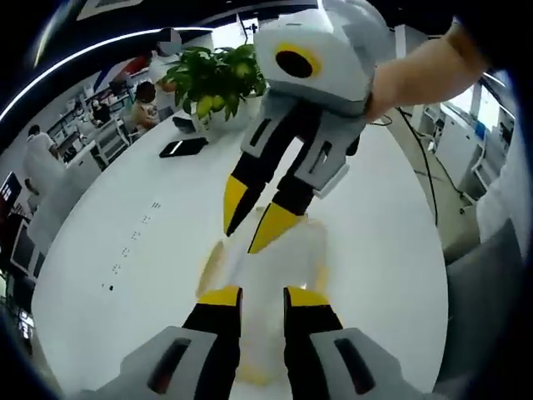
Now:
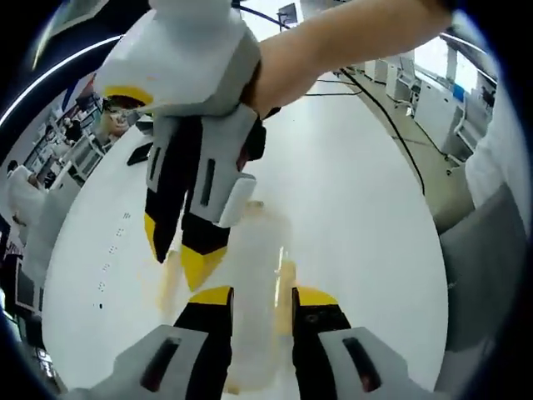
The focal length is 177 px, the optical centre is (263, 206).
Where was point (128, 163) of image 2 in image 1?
[161, 155]
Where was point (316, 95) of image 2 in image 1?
hidden
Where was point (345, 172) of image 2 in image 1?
[373, 197]
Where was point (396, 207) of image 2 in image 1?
[413, 234]
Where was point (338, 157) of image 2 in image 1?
[368, 184]
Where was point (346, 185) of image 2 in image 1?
[373, 209]
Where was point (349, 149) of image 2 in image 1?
[377, 178]
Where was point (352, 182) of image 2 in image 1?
[378, 207]
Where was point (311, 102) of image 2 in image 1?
hidden
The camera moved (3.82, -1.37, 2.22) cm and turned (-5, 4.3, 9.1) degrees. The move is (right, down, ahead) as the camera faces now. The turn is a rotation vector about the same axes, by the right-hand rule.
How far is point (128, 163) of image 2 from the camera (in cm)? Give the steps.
In image 1: (161, 155)
Lens distortion: too large to triangulate
Estimated depth ≈ 44.3 cm
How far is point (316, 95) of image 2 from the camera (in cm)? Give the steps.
In image 1: hidden, so can't triangulate
Estimated depth ≈ 50.2 cm
